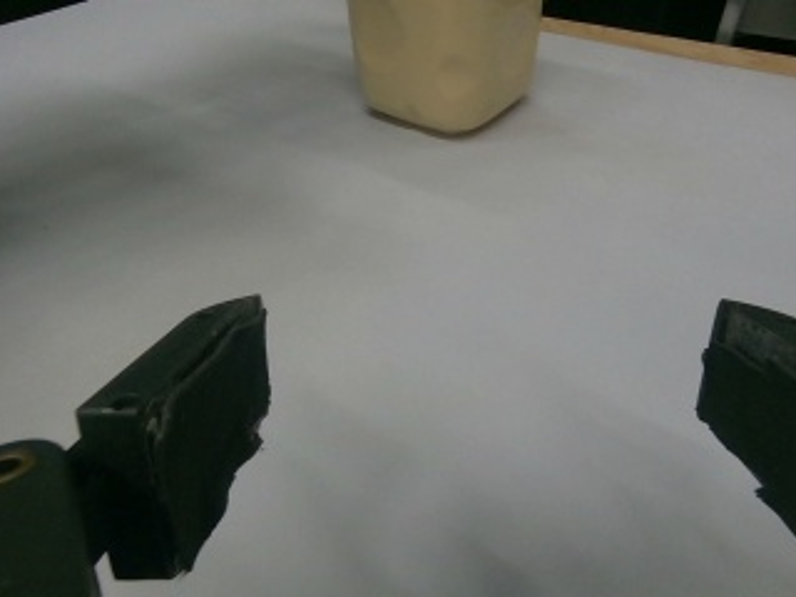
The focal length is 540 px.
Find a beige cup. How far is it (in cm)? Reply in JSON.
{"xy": [444, 50], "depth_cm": 25.5}
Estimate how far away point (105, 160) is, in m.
0.294
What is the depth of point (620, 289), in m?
0.203
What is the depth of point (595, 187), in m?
0.254
